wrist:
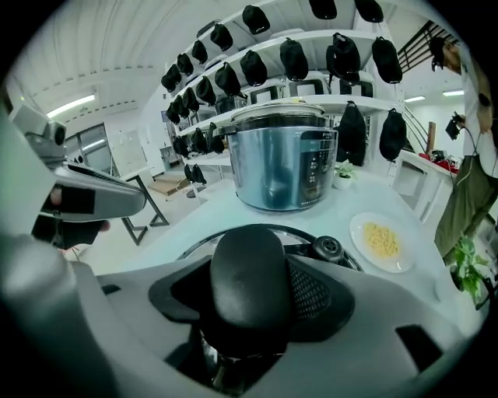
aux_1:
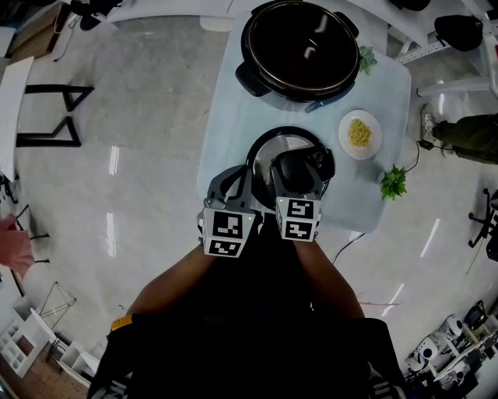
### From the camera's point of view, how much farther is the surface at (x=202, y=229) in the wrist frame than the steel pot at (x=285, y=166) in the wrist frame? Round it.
7 cm

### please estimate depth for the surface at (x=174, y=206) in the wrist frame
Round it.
178 cm

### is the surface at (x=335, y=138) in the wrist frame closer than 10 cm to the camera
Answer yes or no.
No

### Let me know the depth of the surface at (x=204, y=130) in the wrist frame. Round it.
105 cm

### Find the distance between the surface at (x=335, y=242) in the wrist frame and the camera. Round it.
11 cm

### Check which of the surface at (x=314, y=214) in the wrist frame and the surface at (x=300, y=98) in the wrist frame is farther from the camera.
The surface at (x=300, y=98) in the wrist frame

